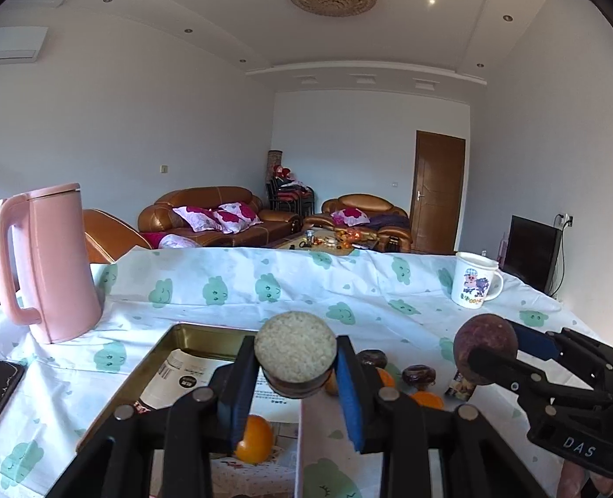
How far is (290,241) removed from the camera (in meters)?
2.343

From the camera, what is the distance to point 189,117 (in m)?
2.842

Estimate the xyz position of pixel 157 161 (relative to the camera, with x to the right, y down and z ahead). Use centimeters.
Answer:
(-161.2, -100.4, 252.1)

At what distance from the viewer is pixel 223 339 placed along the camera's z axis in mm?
278

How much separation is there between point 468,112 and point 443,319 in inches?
190.99

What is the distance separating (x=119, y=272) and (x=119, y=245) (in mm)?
826

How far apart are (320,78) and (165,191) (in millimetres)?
3061

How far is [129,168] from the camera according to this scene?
7.145 feet

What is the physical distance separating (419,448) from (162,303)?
17.32 inches

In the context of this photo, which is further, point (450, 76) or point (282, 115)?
point (282, 115)

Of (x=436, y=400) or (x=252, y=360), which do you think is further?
(x=436, y=400)

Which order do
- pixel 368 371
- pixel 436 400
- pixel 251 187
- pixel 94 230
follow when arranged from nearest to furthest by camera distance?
pixel 368 371, pixel 436 400, pixel 94 230, pixel 251 187

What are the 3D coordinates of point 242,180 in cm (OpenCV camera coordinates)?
(-100.4, -111.2, 412.2)

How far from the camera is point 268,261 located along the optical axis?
49.7cm

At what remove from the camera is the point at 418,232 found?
4282mm

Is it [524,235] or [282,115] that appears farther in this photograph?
[282,115]

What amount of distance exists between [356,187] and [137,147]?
3419 mm

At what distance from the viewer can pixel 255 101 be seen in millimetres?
4090

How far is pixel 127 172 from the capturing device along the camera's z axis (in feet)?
7.099

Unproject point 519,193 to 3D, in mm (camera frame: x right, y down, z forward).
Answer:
(2346, -681, 2224)

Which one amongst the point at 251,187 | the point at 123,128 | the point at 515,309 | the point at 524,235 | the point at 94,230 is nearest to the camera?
the point at 515,309

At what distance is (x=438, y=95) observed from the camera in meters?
3.651

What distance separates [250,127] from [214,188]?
1538 millimetres
